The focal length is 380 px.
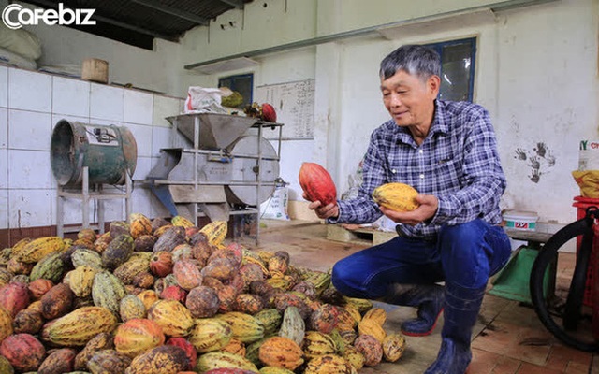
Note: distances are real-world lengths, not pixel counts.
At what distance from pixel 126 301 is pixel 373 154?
4.57ft

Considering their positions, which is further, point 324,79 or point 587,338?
point 324,79

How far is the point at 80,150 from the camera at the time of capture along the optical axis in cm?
354

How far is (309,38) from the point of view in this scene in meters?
7.02

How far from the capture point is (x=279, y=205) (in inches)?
285

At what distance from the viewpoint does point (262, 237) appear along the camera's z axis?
17.8 ft

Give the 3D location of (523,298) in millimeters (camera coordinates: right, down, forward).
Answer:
(1611, 804, 2740)

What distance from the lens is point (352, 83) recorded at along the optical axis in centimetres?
667

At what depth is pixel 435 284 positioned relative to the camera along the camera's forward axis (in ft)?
7.10

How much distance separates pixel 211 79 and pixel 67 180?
5748mm

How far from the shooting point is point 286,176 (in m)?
7.62

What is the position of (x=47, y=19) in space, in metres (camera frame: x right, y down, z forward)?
(-4.86, -3.24, 7.35)

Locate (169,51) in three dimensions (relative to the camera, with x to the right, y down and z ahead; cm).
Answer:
(-319, -333, 939)

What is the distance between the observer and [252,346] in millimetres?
1520

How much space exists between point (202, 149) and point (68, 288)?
306 centimetres

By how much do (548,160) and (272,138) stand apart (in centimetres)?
472

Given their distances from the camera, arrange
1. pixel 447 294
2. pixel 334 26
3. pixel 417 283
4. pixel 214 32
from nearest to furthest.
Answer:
pixel 447 294
pixel 417 283
pixel 334 26
pixel 214 32

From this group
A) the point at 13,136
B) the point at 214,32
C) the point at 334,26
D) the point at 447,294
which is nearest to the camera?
the point at 447,294

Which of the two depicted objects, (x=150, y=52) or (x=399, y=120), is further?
(x=150, y=52)

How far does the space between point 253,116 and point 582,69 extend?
406 cm

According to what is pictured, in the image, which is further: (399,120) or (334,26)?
(334,26)

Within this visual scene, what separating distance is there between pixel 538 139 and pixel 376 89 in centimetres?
254

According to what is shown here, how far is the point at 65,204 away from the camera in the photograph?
405cm
